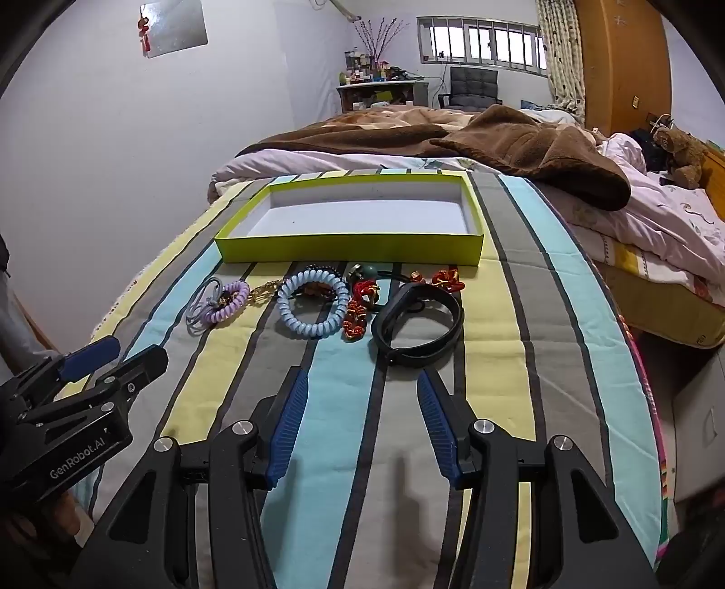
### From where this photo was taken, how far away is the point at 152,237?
The depth is 1062 mm.

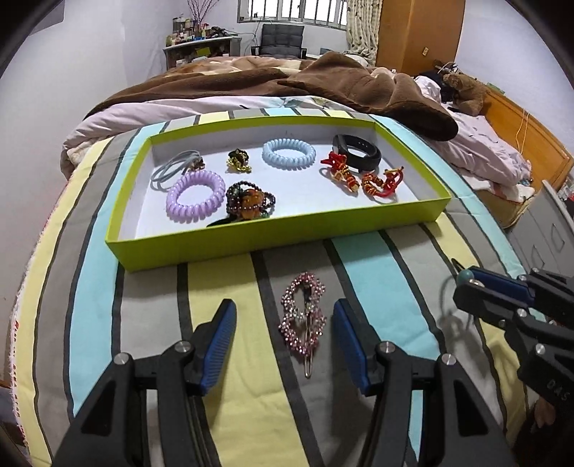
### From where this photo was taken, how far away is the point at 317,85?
The depth is 487 mm.

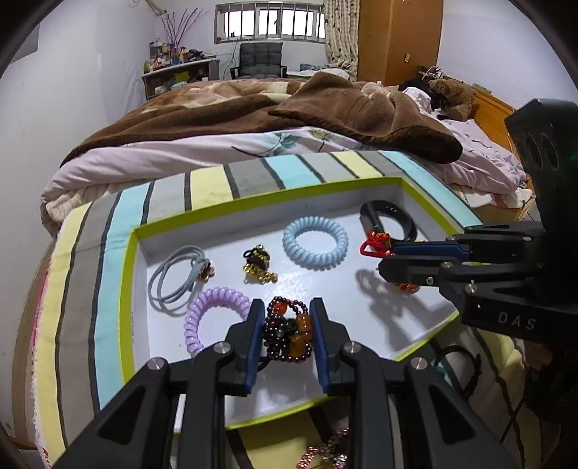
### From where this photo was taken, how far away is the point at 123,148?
The depth is 370 mm.

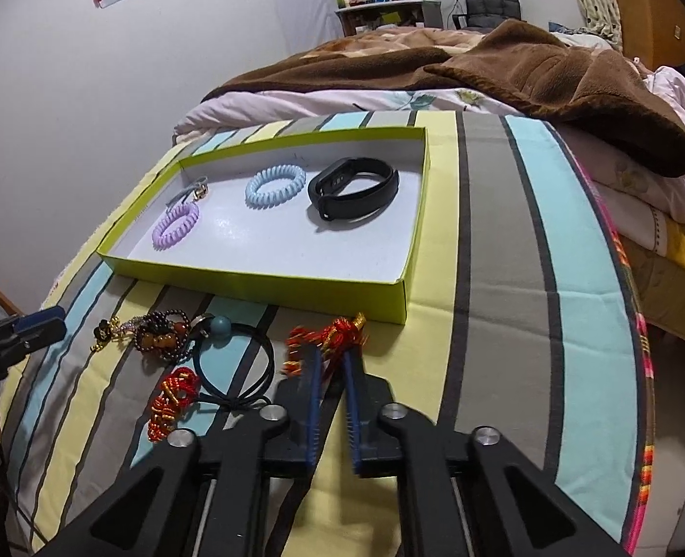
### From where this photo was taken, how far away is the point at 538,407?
The depth is 100 mm.

